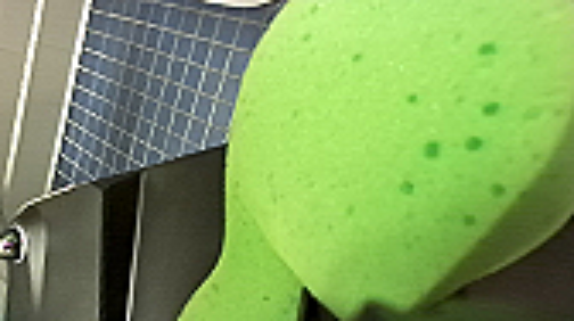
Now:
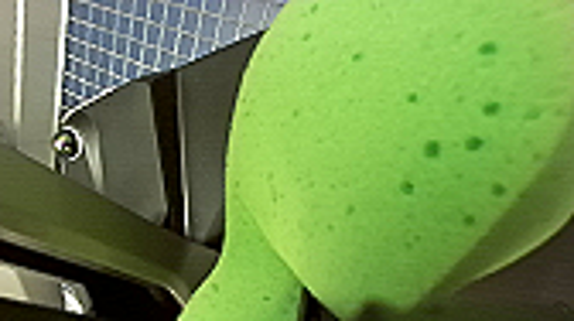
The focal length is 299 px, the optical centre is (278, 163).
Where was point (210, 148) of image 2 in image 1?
[162, 277]
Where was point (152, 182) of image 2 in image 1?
[87, 314]
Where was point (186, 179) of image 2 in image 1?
[132, 310]
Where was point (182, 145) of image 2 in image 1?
[135, 264]
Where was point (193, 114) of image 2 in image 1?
[151, 228]
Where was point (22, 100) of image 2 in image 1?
[15, 163]
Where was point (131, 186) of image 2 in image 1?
[67, 312]
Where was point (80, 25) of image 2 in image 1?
[84, 93]
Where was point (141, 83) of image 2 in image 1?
[94, 189]
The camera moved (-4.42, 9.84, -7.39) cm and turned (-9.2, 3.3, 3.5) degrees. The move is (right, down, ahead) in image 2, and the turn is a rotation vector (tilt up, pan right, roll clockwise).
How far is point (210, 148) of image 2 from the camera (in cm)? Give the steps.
In image 1: (162, 277)
Lens distortion: small
With the camera's turn undone = (162, 277) rotated by (9.2, -3.3, -3.5) degrees = (154, 234)
Disparity in y = 234 - 148 = 86 px
Pixels from centre = 234 - 163 = 71 px
Depth = (focal length * move down - pixels from centre * move ahead) / disparity = (299 * 9.84 - 71 * (-7.39)) / 86 = (2942.16 - (-524.69)) / 86 = 3466.85 / 86 = 40.3 cm
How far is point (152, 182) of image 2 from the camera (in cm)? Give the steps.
In image 1: (87, 314)
Lens distortion: small
With the camera's turn undone = (87, 314) rotated by (9.2, -3.3, -3.5) degrees = (84, 273)
Disparity in y = 273 - 182 = 91 px
Pixels from centre = 273 - 163 = 110 px
Depth = (focal length * move down - pixels from centre * move ahead) / disparity = (299 * 9.84 - 110 * (-7.39)) / 91 = (2942.16 - (-812.9)) / 91 = 3755.06 / 91 = 41.3 cm
